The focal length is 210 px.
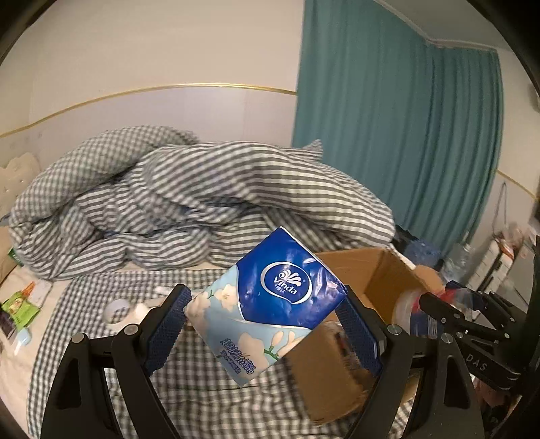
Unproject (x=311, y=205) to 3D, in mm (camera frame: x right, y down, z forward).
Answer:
(100, -54, 417)

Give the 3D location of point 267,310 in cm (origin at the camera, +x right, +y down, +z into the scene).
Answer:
(0.3, 3.7, 9.3)

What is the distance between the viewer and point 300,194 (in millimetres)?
416

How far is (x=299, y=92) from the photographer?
118.2 centimetres

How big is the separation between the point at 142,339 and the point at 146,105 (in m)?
1.37

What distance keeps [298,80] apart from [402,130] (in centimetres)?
119.5

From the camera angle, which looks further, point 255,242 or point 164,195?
point 255,242

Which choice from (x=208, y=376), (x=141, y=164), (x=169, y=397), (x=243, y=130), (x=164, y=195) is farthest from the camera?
(x=243, y=130)

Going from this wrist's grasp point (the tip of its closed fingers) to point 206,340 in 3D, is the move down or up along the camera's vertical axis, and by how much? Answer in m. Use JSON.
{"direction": "down", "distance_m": 0.019}

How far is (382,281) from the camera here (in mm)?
429

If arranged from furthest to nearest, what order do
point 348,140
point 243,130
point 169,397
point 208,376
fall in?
1. point 348,140
2. point 243,130
3. point 208,376
4. point 169,397

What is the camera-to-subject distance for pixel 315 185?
0.41 meters

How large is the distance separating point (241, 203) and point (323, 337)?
381 mm

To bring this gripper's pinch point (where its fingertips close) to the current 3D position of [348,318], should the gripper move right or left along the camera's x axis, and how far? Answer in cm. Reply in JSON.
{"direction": "right", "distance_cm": 4.3}

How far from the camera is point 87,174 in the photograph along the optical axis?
366 mm

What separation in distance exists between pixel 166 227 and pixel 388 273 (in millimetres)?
573

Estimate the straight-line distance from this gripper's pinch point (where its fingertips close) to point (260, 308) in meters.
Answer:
0.04

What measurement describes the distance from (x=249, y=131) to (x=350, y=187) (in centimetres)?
99.0

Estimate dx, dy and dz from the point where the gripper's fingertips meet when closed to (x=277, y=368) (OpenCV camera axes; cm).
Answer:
(2.8, 21.9, 19.5)

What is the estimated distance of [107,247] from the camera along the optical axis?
462 mm

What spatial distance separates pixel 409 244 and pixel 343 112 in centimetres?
127.6

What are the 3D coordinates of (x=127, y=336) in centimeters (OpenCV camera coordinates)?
(-5.5, 4.3, 6.4)

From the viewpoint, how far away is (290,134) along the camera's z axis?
1.30 m

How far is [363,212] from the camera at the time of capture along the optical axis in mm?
419

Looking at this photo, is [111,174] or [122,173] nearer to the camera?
[111,174]

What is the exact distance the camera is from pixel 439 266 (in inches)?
58.69

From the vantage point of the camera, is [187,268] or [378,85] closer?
[187,268]
